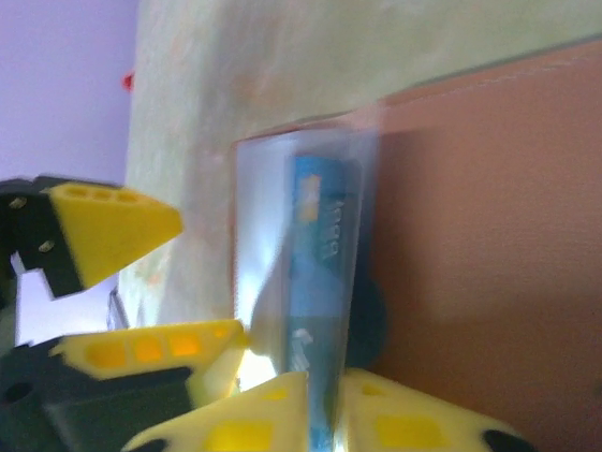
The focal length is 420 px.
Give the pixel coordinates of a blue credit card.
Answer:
[322, 258]

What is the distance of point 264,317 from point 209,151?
0.391 ft

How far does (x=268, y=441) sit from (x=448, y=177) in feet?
0.206

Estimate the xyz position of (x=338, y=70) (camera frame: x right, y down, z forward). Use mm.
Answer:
(12, -49, 130)

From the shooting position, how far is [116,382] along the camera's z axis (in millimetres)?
116

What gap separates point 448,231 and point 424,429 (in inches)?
1.58

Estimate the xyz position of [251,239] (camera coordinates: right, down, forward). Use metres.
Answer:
(-0.021, 0.006, 0.179)

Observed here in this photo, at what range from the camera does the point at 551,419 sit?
0.068 metres

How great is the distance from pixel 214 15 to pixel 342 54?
0.517ft

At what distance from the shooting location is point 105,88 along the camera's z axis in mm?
622

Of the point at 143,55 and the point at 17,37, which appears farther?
the point at 17,37

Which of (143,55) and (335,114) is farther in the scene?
(143,55)

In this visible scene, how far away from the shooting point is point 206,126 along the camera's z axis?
0.823ft

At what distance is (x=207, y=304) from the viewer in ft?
0.769

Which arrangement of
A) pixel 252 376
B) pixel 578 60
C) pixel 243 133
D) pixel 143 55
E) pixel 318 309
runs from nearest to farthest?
pixel 578 60, pixel 318 309, pixel 252 376, pixel 243 133, pixel 143 55

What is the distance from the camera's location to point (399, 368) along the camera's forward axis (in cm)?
9.9

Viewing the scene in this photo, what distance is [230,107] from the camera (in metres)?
0.217

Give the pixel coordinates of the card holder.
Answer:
[508,236]

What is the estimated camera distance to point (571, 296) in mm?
66
